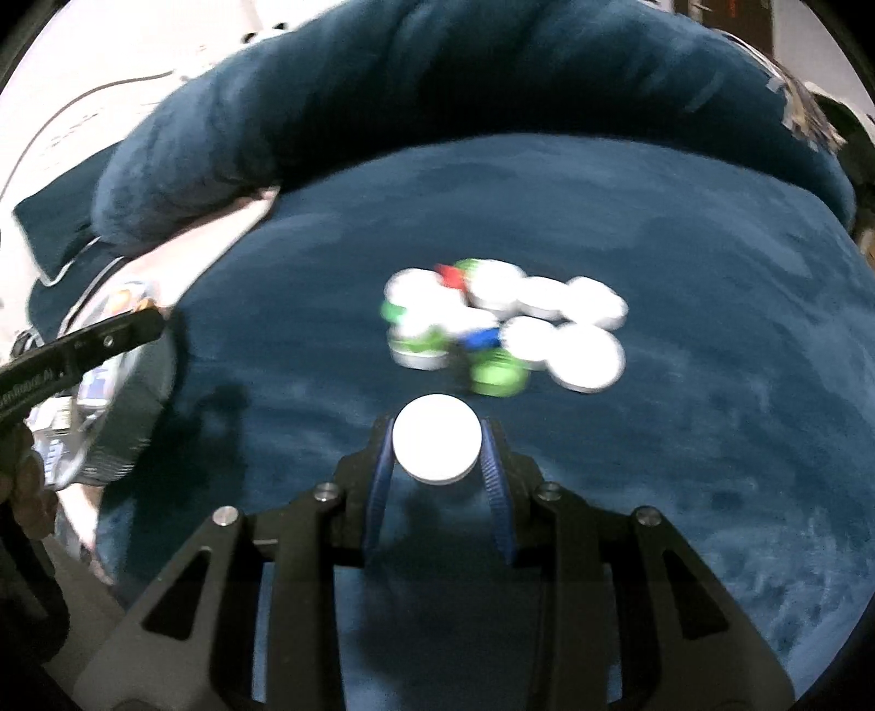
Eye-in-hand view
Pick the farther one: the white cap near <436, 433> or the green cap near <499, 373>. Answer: the green cap
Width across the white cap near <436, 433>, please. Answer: approximately 3.1 cm
